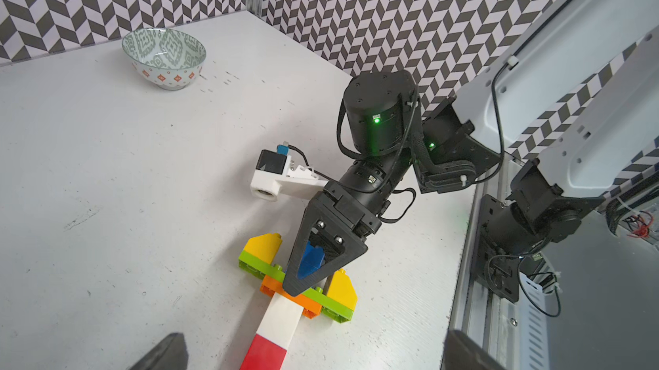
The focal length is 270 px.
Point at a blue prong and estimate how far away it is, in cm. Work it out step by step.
Pixel: (310, 260)
Edge pixels: (306, 276), (317, 247)
Apparent size = sqrt((317 - 306)^2 + (276 - 247)^2) = 31 px
Actual size ≈ 2.7 cm
Distance from the camera = focal length * actual size / apparent size = 270 * 2.7 / 31 = 23.5 cm
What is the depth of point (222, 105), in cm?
45.6
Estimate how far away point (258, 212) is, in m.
0.35
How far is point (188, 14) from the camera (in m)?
0.59
